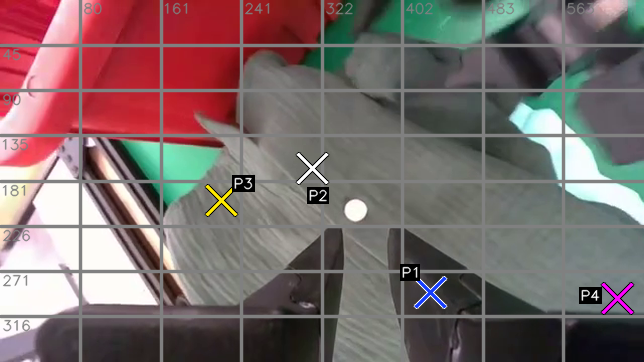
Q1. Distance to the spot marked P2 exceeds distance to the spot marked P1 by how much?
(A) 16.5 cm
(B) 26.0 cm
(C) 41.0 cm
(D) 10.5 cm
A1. D

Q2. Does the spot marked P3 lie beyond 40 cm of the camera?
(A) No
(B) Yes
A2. A

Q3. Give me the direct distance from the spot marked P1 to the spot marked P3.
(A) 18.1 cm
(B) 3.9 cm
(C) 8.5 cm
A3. A

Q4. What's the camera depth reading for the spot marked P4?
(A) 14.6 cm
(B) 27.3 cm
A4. A

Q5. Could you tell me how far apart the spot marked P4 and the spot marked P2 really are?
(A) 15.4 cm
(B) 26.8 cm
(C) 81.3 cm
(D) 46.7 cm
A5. A

